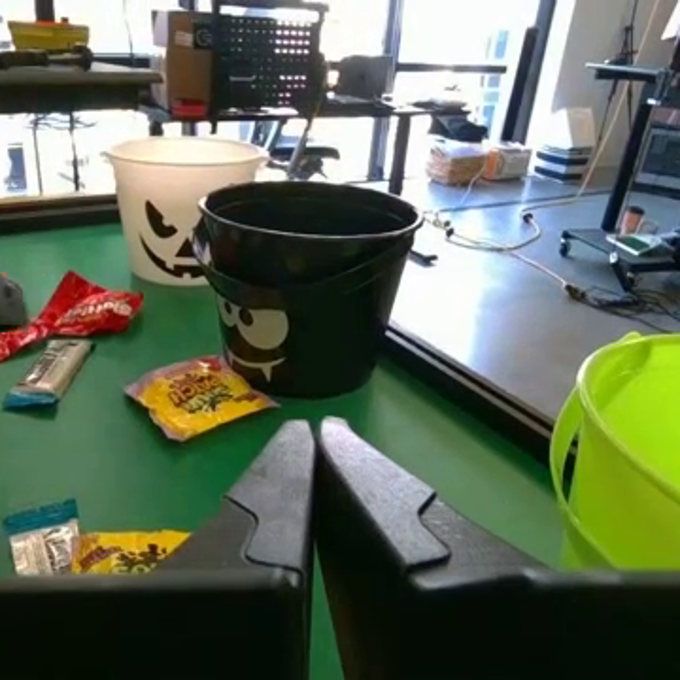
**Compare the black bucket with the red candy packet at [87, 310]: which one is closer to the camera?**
The black bucket

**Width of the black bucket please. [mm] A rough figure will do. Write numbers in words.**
One hundred sixteen millimetres

